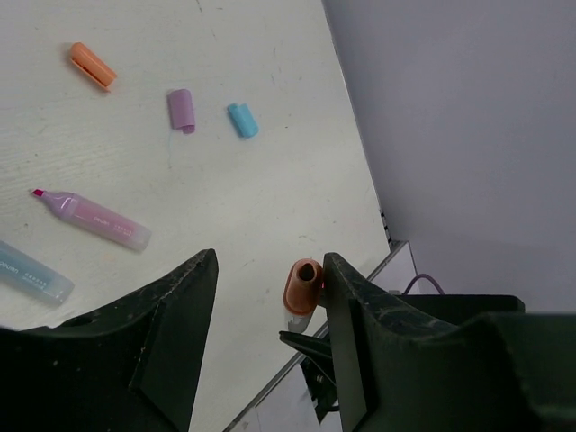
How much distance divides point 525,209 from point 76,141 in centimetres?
66.6

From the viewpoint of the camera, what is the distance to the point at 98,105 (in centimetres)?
32.8

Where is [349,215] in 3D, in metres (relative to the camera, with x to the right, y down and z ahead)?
(0.120, -0.007, 0.623)

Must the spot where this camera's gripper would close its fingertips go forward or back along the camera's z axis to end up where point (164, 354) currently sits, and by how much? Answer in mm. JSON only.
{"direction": "back", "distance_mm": 62}

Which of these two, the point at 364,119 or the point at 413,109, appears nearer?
the point at 413,109

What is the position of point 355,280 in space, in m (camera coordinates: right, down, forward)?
(0.022, 0.019, 0.108)

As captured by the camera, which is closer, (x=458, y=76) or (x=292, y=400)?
(x=292, y=400)

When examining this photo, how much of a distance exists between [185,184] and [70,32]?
172mm

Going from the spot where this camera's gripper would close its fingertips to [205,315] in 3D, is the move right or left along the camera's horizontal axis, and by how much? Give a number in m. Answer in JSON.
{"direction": "left", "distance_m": 0.023}

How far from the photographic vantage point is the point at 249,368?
0.439 meters

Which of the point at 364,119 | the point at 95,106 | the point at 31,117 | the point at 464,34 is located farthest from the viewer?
the point at 364,119

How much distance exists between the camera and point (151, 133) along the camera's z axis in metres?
0.365

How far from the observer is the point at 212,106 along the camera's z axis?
1.390 feet

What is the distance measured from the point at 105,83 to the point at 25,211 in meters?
0.132

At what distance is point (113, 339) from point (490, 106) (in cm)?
65.7

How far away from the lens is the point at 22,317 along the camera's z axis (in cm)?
27.7

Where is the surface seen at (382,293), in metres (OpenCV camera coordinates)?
(0.028, 0.020, 0.097)

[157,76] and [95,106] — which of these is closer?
[95,106]

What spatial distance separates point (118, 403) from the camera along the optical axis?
0.067 metres

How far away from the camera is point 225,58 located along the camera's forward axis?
44.2 cm

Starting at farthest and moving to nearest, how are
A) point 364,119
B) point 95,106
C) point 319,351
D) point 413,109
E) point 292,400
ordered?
point 364,119 → point 413,109 → point 292,400 → point 95,106 → point 319,351

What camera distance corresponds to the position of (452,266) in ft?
2.365

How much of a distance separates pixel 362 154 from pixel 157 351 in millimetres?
632

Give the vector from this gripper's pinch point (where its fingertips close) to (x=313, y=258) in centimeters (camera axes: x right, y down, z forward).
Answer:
(5.5, 4.4, 39.4)

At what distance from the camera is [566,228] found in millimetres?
571

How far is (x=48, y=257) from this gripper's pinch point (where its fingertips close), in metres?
0.237

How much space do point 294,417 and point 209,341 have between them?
193mm
